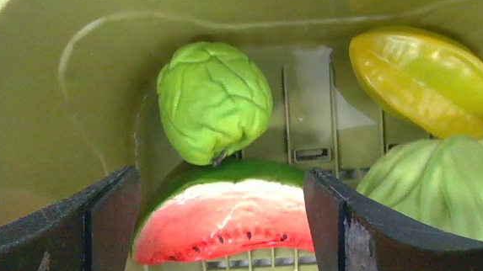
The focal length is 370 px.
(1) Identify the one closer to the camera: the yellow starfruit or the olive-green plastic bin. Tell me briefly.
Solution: Closer: the olive-green plastic bin
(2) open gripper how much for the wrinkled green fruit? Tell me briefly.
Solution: About 2.5 inches.
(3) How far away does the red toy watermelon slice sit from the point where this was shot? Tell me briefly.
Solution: About 8.8 inches.
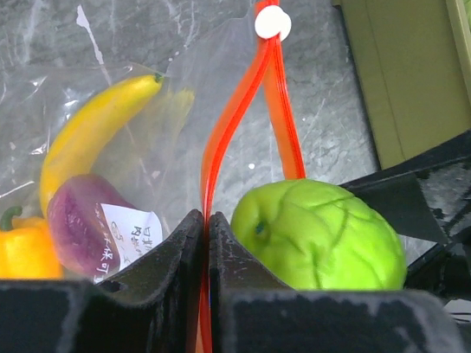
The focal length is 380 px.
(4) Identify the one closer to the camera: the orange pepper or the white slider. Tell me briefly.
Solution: Closer: the white slider
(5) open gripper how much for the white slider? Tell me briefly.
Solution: About 0.7 inches.
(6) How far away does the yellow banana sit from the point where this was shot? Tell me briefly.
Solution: About 11.0 inches.
